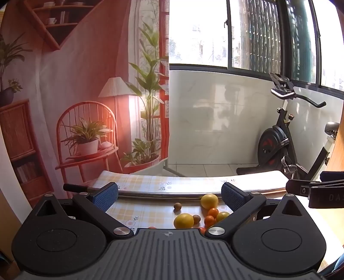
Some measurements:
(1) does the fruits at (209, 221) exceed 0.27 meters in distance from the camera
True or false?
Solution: true
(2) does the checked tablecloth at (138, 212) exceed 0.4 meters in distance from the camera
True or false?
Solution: true
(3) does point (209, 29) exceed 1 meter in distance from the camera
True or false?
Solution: true
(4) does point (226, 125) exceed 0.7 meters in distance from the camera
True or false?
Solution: true
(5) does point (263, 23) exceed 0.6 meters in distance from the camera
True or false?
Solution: true
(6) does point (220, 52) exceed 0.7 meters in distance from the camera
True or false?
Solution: true
